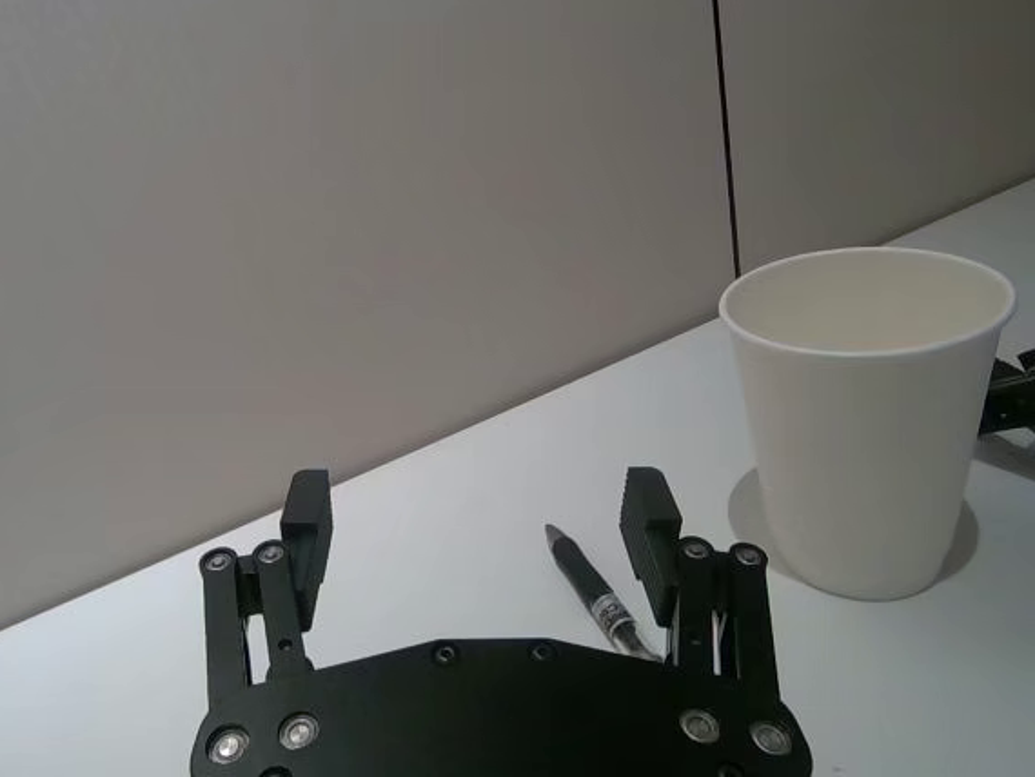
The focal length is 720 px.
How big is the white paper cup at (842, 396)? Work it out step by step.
Actual span: about 12.5 cm
Edges: (796, 571), (881, 250)
Span in pixels = sqrt((881 - 796)^2 + (571 - 250)^2) = 332 px
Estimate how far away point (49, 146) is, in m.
0.314
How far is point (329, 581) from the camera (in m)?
0.344
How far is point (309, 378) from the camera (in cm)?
39.8
